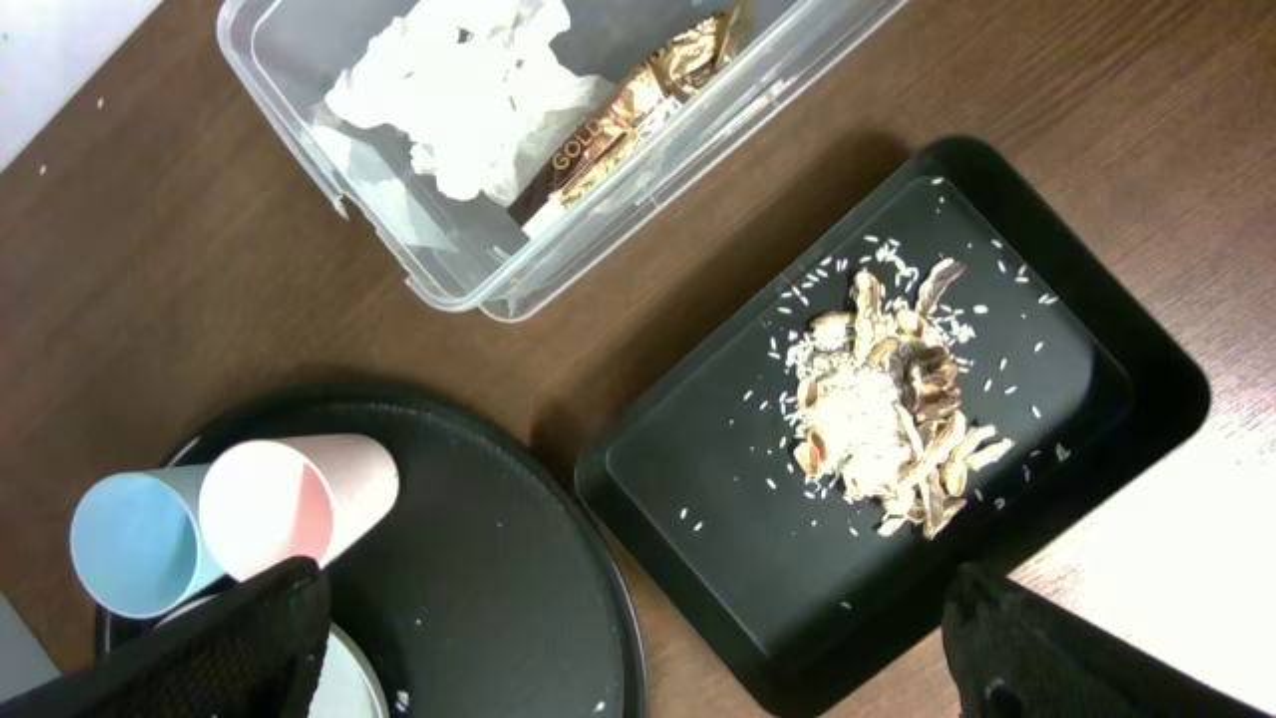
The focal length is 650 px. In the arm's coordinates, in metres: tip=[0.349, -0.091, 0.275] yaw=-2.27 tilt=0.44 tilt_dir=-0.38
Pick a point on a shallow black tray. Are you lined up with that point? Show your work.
Shallow black tray: at (808, 597)
Where the gripper would land: (705, 410)
Gap right in the image ≈ 0.060 m
Gap up in the image ≈ -0.107 m
Image right, in the arm's axes = (cos(yaw), sin(yaw)) = (cos(-2.27), sin(-2.27)) = (-0.644, -0.765)
Image up, in the arm's axes = (-sin(yaw), cos(yaw)) = (0.765, -0.644)
Move = gap right × image right + gap up × image up = 0.060 × (-0.644, -0.765) + (-0.107) × (0.765, -0.644) = (-0.120, 0.023) m
Target = tip + move = (0.349, -0.091) + (-0.120, 0.023) = (0.229, -0.068) m
Length of the move = √((-0.120)² + 0.023²) = 0.122 m
Lined up (within 0.02 m)? 0.122 ≥ 0.02, so no
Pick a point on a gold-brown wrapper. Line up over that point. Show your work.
Gold-brown wrapper: at (680, 68)
Where the gripper would land: (705, 410)
Gap right in the image ≈ -0.013 m
Gap up in the image ≈ 0.181 m
Image right, in the arm's axes = (cos(yaw), sin(yaw)) = (cos(-2.27), sin(-2.27)) = (-0.644, -0.765)
Image up, in the arm's axes = (-sin(yaw), cos(yaw)) = (0.765, -0.644)
Move = gap right × image right + gap up × image up = -0.013 × (-0.644, -0.765) + 0.181 × (0.765, -0.644) = (0.147, -0.107) m
Target = tip + move = (0.349, -0.091) + (0.147, -0.107) = (0.496, -0.198) m
Length of the move = √(0.147² + (-0.107)²) = 0.182 m
Lined up before the move (within 0.02 m)? 0.182 ≥ 0.02, so no
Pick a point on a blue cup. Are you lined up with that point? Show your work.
Blue cup: at (144, 561)
Where the gripper would land: (705, 410)
Gap right in the image ≈ -0.304 m
Gap up in the image ≈ -0.084 m
Image right, in the arm's axes = (cos(yaw), sin(yaw)) = (cos(-2.27), sin(-2.27)) = (-0.644, -0.765)
Image up, in the arm's axes = (-sin(yaw), cos(yaw)) = (0.765, -0.644)
Move = gap right × image right + gap up × image up = -0.304 × (-0.644, -0.765) + (-0.084) × (0.765, -0.644) = (0.132, 0.287) m
Target = tip + move = (0.349, -0.091) + (0.132, 0.287) = (0.481, 0.196) m
Length of the move = √(0.132² + 0.287²) = 0.316 m
Lined up (within 0.02 m)? 0.316 ≥ 0.02, so no
